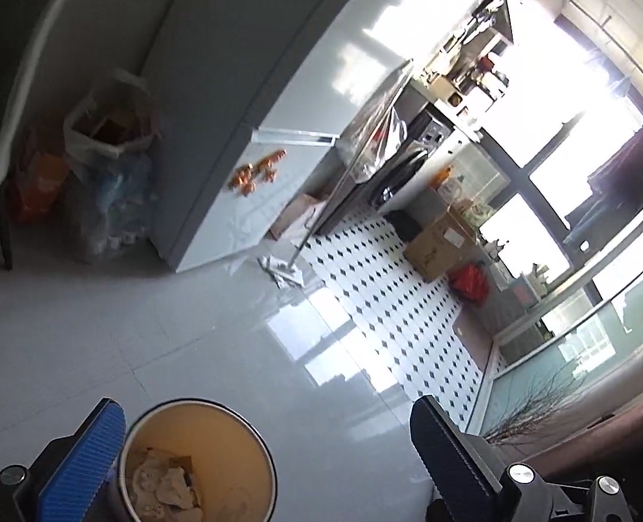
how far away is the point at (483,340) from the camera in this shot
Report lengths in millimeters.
2527 mm

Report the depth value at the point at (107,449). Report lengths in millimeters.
86 mm

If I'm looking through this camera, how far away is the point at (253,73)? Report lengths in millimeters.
771 mm

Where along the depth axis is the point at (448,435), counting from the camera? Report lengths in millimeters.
89 mm

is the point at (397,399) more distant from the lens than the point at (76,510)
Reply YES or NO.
YES

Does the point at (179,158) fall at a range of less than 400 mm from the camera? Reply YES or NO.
NO

